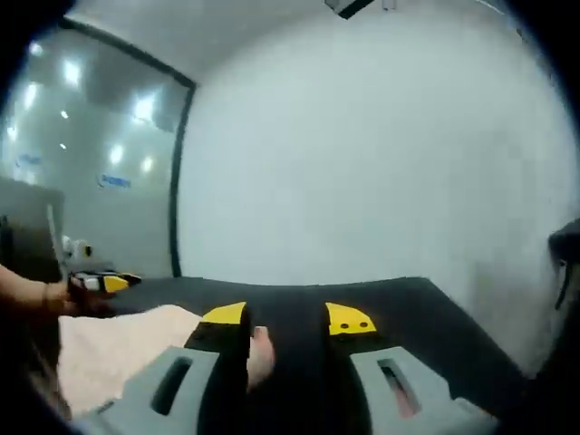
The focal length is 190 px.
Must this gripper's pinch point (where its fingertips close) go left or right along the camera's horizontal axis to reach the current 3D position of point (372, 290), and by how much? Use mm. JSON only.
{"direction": "right", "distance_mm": 203}

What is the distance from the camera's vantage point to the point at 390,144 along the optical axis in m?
0.55

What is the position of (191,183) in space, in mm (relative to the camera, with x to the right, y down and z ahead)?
(-582, -200, 1023)

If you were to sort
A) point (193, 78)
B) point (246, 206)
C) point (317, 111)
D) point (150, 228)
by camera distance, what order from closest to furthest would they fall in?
point (317, 111) < point (246, 206) < point (150, 228) < point (193, 78)

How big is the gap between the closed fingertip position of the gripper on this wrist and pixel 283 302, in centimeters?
34.5

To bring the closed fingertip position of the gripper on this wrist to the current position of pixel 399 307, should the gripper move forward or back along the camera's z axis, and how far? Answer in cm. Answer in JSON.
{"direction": "forward", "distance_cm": 15.1}

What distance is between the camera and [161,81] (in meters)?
0.94

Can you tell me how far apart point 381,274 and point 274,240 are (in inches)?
16.04

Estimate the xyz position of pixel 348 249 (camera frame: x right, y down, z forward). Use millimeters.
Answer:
(190, 105, 594)

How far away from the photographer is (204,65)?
1.12m

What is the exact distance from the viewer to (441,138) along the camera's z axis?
45.6cm

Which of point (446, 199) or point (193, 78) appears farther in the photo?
point (193, 78)

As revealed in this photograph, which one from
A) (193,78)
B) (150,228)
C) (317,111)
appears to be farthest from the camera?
(193,78)

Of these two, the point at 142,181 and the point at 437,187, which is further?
the point at 142,181

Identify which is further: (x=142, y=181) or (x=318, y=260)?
(x=142, y=181)

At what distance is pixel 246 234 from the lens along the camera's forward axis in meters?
0.80

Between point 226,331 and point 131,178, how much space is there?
1201 mm

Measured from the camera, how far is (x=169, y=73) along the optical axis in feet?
3.26

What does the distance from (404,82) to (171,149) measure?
1.40 meters

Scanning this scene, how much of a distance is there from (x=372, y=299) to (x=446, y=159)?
504mm

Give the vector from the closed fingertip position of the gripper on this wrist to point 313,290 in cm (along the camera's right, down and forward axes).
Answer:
(5.9, 16.3, 41.2)

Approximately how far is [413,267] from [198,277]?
3.192ft

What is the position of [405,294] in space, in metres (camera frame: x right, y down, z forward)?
(0.252, 0.169, 0.337)

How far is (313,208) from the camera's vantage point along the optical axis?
666 millimetres

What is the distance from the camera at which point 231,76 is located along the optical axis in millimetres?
999

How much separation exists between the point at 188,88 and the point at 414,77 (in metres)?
1.61

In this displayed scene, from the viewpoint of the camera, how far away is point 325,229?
0.64 m
